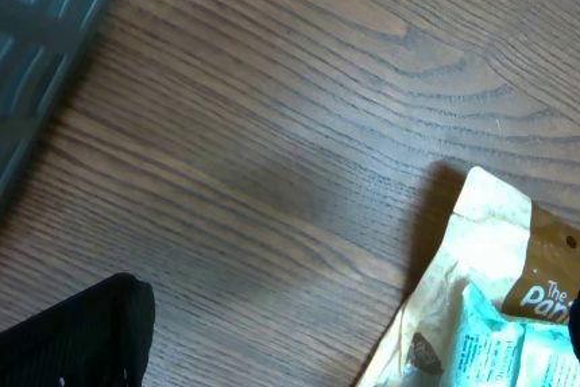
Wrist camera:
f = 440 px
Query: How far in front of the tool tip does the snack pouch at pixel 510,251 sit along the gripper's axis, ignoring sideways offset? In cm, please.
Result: 10.2
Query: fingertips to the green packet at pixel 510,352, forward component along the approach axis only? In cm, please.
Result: 6.5
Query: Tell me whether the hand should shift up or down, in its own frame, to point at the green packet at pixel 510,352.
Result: down
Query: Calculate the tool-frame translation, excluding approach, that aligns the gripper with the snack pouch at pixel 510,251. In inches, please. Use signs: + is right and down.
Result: (3.0, 2.8)
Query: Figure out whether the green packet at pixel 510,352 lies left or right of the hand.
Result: right
